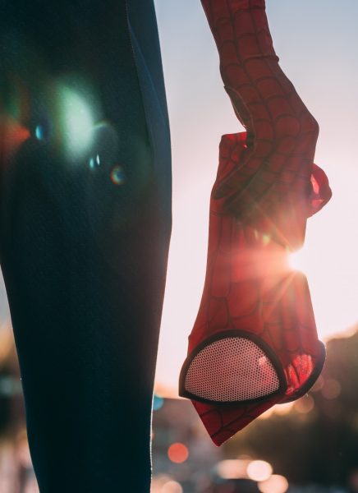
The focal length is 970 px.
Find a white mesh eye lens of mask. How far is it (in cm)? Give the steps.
Pixel: (231, 371)
Opposite edges: (186, 373), (275, 370)
Apparent span = sqrt((275 - 186)^2 + (373 - 370)^2) = 89 px
True span ≈ 9.0 cm
Depth = focal length * true span / apparent span = 970 * 9.0 / 89 = 98.1 cm
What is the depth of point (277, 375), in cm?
97.4
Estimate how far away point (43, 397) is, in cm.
89.0
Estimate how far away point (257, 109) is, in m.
1.086
